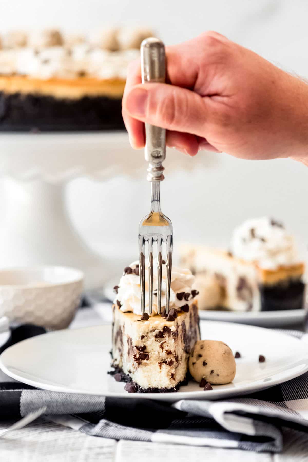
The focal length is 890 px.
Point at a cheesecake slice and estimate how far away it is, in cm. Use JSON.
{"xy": [154, 333], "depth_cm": 60.8}
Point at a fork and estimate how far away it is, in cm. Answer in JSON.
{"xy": [154, 157], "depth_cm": 59.3}
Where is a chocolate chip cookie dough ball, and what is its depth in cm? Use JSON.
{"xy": [212, 362], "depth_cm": 60.8}
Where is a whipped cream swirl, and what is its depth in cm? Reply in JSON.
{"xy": [134, 289], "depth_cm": 63.4}
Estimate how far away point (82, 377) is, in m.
0.630
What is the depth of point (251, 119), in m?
0.590
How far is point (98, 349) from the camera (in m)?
0.691
